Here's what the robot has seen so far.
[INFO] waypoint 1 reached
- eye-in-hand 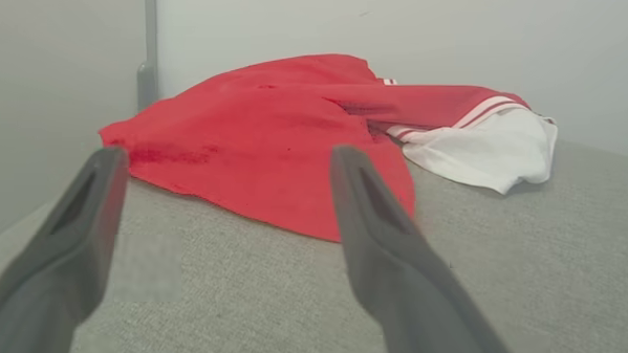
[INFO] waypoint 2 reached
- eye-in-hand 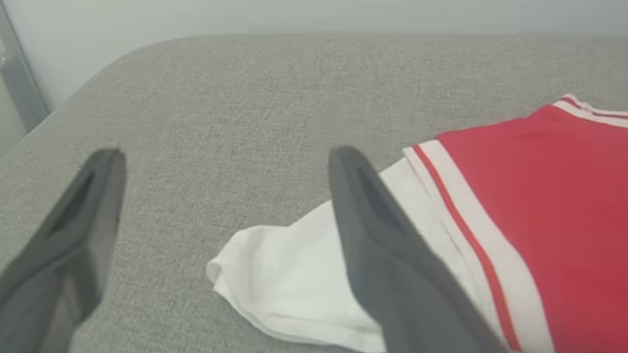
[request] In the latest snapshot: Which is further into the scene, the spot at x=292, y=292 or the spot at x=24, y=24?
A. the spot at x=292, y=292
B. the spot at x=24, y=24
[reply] B. the spot at x=24, y=24
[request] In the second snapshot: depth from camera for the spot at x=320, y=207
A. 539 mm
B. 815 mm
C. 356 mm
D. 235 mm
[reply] D. 235 mm
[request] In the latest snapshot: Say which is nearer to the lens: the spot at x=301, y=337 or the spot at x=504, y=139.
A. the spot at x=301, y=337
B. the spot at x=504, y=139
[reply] A. the spot at x=301, y=337
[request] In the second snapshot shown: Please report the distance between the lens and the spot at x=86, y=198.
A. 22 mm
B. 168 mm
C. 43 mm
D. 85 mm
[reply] D. 85 mm
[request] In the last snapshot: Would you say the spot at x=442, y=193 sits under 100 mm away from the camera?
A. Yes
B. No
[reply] B. No
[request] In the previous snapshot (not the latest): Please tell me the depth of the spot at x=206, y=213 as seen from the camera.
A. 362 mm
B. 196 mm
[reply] A. 362 mm
